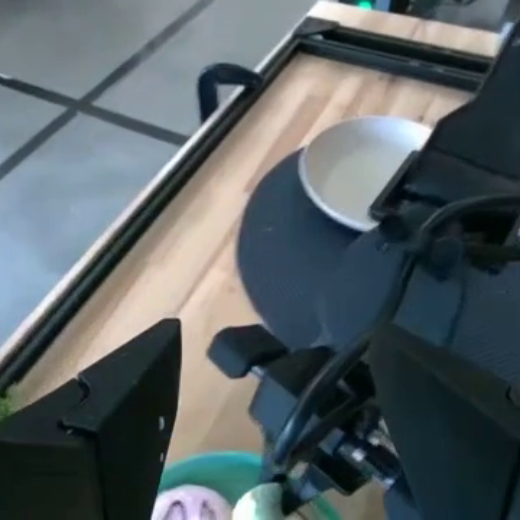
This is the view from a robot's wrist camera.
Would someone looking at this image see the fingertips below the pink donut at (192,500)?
no
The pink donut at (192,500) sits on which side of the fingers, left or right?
left
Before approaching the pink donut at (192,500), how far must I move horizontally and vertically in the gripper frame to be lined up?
0.048 m to the left / 0.228 m down
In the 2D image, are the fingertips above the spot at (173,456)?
yes
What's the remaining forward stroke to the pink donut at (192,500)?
0.170 m
